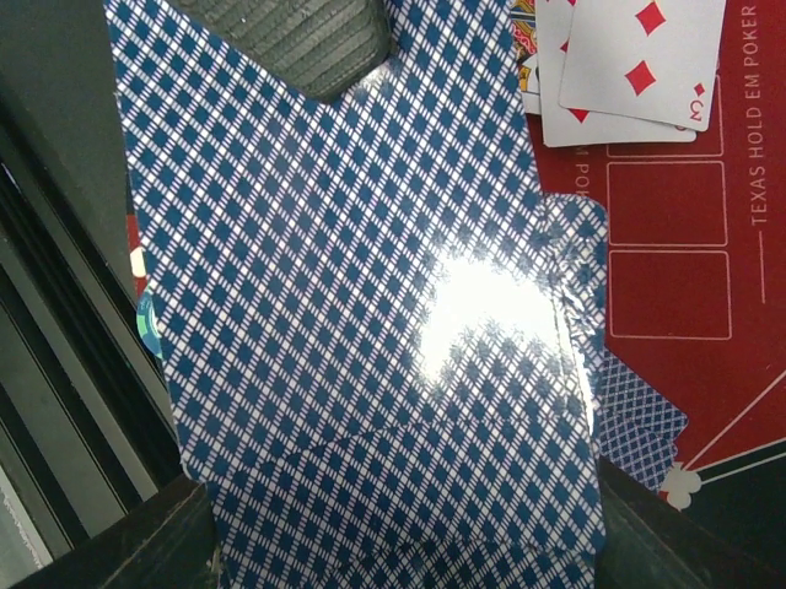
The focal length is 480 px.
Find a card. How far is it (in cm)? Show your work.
Location: (642, 55)
Endpoints: (570, 42), (715, 66)
Size in pixels = sqrt((715 - 570)^2 + (66 - 42)^2) = 147 px
True size: about 6.0 cm
Distance = focal length * true size / size in pixels = 480 * 6.0 / 147 = 19.6 cm
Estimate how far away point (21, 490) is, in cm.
21.5
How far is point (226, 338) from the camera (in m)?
0.07
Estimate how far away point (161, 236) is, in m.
0.07
